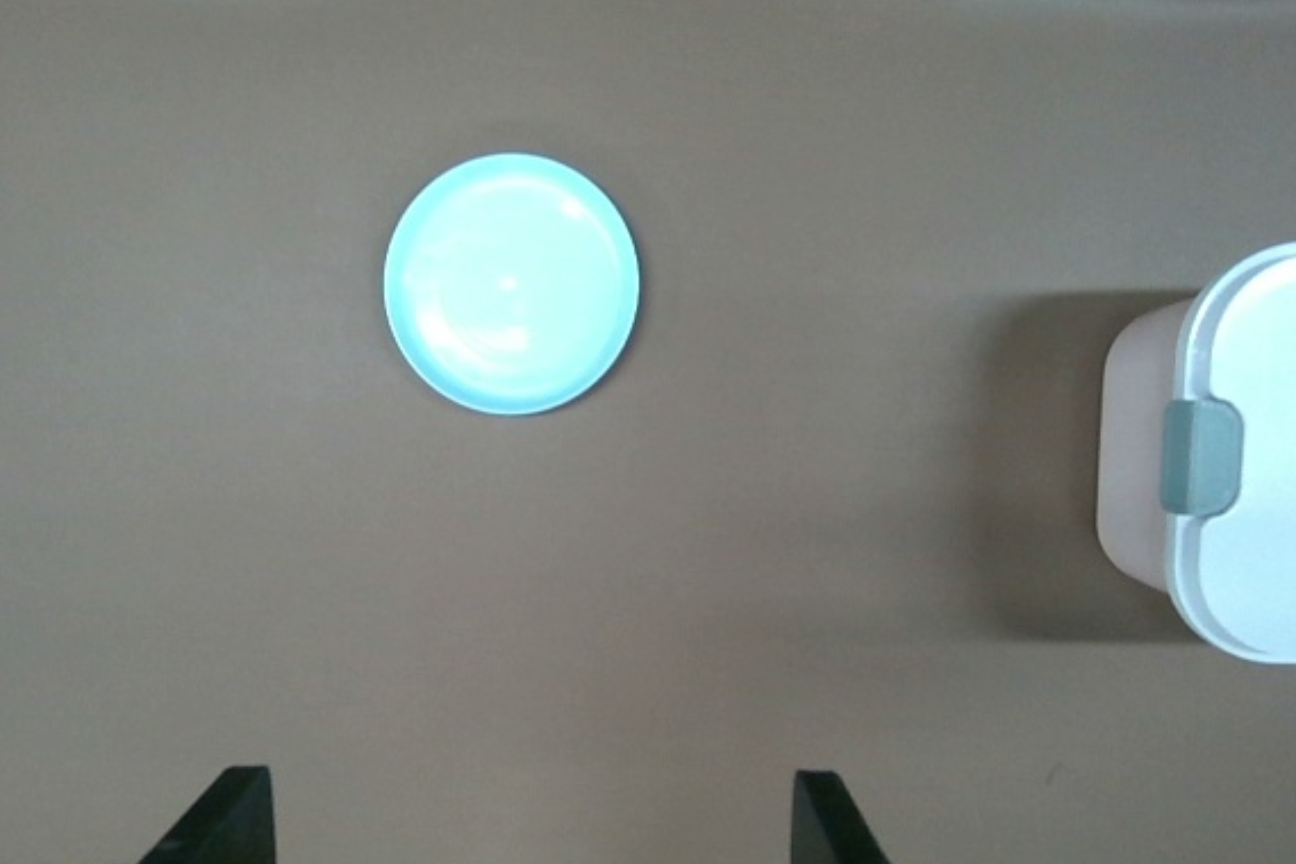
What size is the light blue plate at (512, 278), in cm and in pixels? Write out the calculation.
Physical size ≈ 18.6 cm
Edge pixels: (511, 155), (511, 414)
Size in the image = 414 − 155 = 259 px
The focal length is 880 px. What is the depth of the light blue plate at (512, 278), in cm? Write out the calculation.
Depth = focal length × physical size ÷ size in the image = 880 × 18.6 ÷ 259 = 63.2 cm
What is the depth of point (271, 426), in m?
0.671
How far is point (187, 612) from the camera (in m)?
0.688
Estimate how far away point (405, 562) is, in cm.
67.6
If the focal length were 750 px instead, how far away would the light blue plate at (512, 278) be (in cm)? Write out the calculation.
Depth = focal length × physical size ÷ size in the image = 750 × 18.6 ÷ 259 = 53.9 cm
